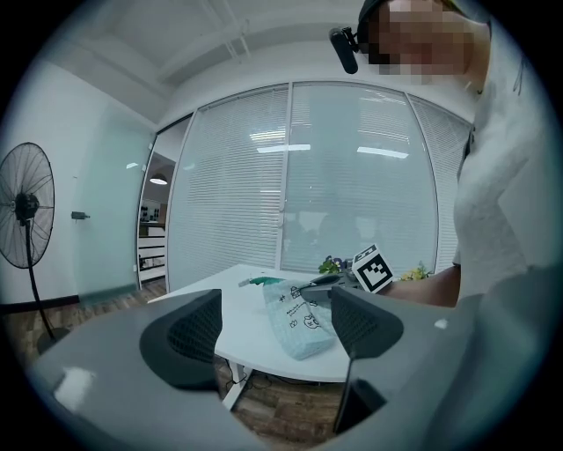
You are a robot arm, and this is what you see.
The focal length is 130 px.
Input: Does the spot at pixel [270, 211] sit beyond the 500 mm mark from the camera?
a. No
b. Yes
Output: b. Yes
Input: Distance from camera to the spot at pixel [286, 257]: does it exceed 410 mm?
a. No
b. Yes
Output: b. Yes
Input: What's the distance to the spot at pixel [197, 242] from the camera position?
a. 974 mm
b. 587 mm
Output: a. 974 mm
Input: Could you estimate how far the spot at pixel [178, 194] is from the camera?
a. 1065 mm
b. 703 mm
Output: a. 1065 mm
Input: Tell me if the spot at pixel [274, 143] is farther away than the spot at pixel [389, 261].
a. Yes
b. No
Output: a. Yes
